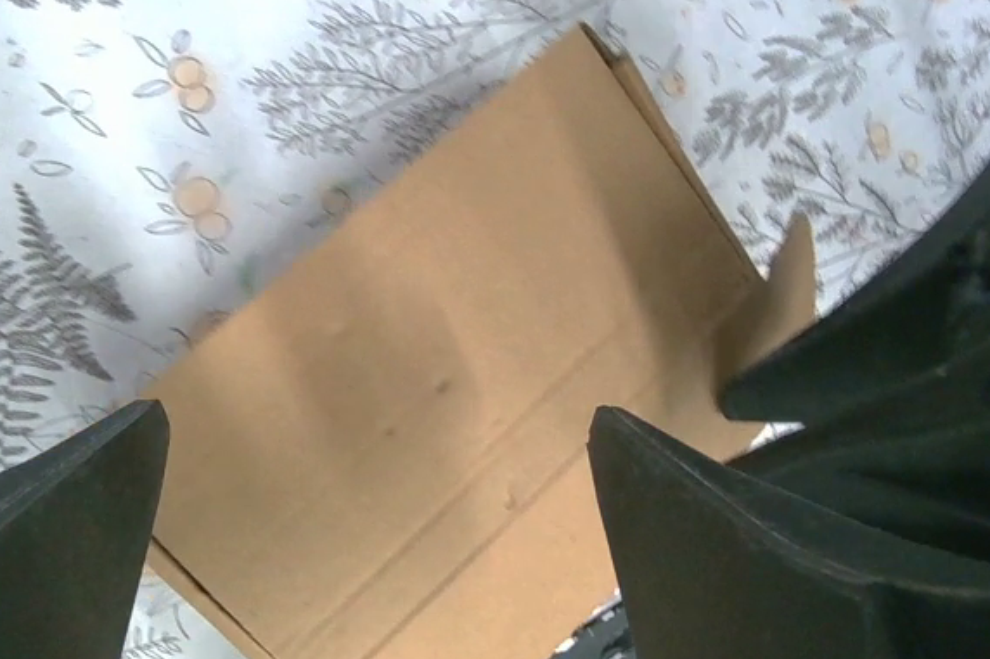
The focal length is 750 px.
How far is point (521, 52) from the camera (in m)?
0.251
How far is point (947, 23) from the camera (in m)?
0.304
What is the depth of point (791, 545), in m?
0.079
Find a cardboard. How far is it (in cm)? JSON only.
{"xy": [533, 291], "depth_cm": 20.2}
